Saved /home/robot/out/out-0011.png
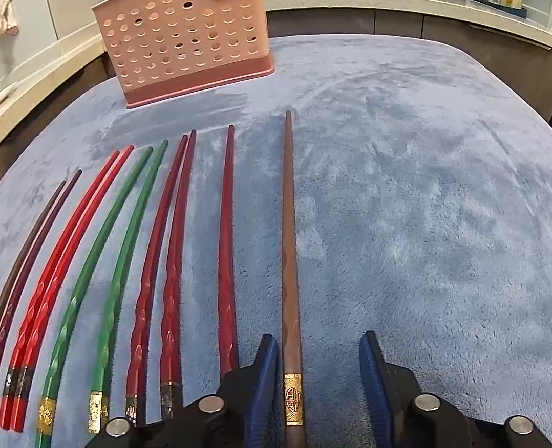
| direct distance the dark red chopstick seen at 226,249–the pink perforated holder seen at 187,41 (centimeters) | 26.1 |
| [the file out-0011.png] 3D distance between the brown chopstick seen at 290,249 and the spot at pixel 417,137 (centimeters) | 13.3 |
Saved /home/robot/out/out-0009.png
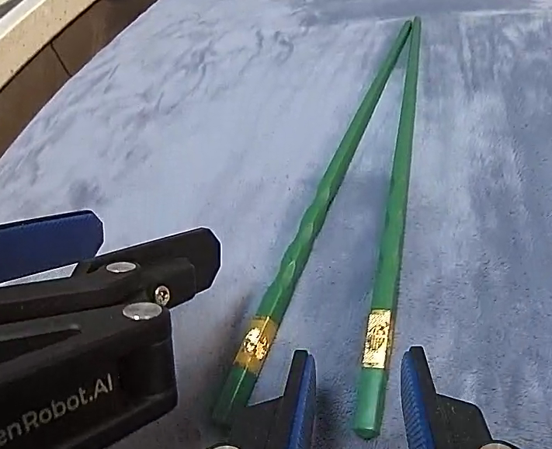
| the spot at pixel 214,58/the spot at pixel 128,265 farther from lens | spot at pixel 214,58 |
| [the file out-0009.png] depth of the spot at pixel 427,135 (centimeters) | 19.8 |
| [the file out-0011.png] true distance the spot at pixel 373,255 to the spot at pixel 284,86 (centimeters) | 22.0 |
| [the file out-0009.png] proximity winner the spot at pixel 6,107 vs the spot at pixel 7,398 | spot at pixel 7,398 |
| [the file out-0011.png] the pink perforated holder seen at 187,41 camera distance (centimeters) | 29.2 |
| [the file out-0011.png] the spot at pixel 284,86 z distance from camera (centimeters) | 29.7 |
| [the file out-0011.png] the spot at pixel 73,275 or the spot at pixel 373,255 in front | spot at pixel 373,255 |
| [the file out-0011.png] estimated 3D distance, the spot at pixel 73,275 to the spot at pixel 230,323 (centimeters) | 11.9 |
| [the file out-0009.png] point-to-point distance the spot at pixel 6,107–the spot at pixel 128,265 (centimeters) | 42.7 |
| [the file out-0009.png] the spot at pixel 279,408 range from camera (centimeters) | 9.6 |
